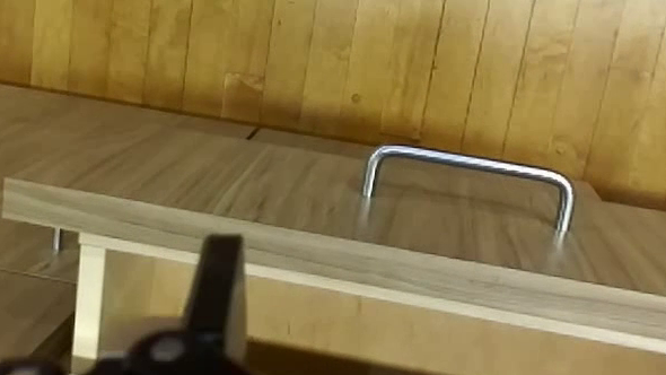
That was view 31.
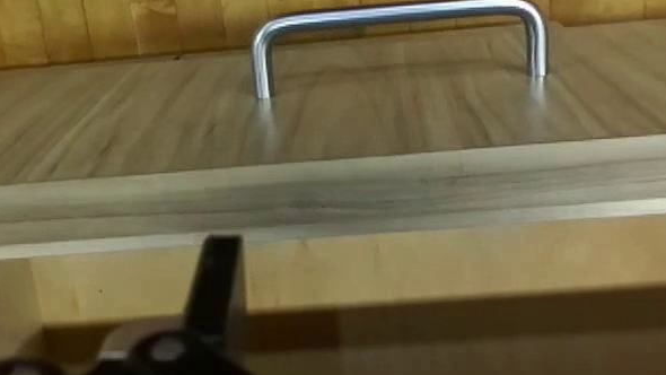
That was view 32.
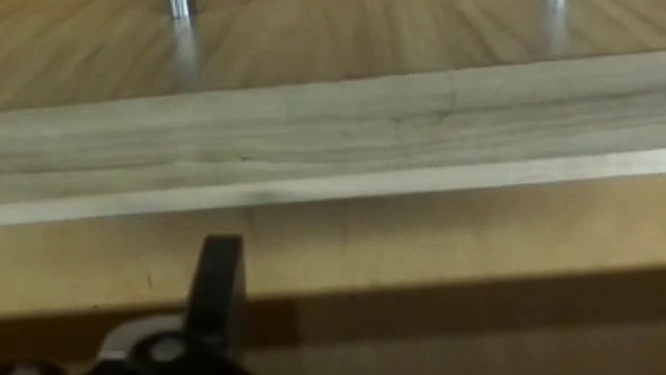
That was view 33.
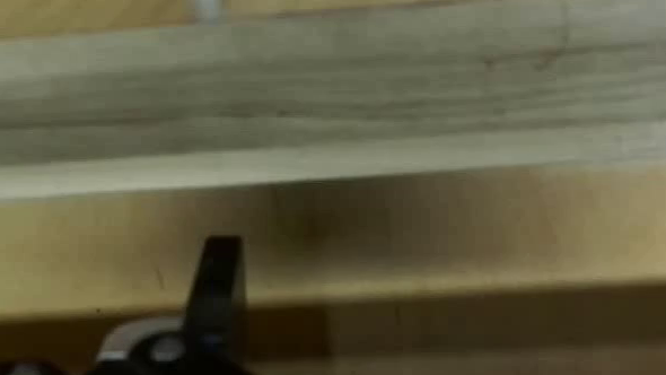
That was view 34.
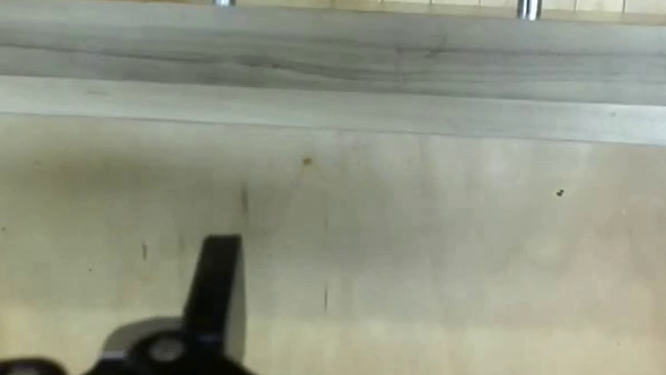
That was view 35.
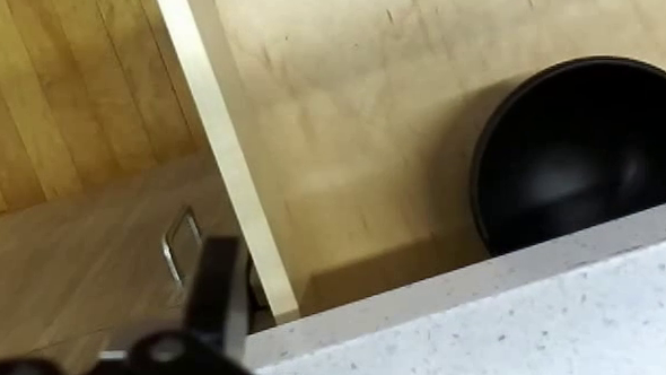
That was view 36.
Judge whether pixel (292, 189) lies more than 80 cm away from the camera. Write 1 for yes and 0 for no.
0
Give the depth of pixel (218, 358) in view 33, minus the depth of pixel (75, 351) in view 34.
-14 cm
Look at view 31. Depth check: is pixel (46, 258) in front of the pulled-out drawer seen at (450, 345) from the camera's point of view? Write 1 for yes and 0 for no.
0
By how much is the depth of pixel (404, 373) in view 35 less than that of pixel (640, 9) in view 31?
78 cm
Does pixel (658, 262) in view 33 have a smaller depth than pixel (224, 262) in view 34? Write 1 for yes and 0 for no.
0
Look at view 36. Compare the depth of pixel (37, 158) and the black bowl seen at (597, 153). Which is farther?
pixel (37, 158)
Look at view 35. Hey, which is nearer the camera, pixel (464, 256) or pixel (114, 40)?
pixel (114, 40)
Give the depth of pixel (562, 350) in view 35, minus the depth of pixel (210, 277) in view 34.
19 cm
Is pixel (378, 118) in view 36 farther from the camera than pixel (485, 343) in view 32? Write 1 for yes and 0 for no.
1
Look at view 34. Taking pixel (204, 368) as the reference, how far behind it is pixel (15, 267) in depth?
about 14 cm
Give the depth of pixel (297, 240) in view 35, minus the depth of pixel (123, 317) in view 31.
-13 cm
